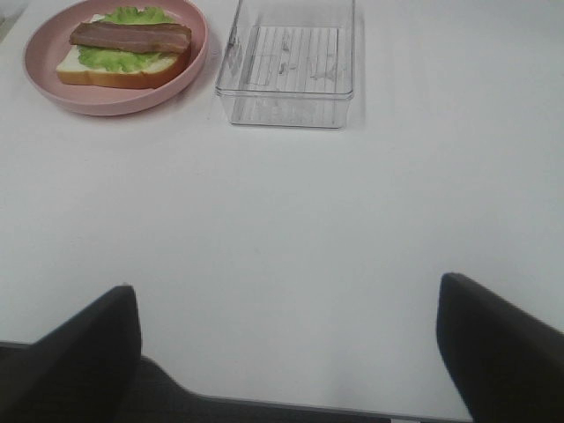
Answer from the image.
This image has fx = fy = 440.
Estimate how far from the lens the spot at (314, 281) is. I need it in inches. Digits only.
13.9
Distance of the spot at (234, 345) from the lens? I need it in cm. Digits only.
32.8
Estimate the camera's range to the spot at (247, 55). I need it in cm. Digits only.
51.9
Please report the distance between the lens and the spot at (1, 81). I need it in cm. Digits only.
51.0
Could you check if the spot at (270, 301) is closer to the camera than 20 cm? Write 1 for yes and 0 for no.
0
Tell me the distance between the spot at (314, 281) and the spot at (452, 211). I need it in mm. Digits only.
138
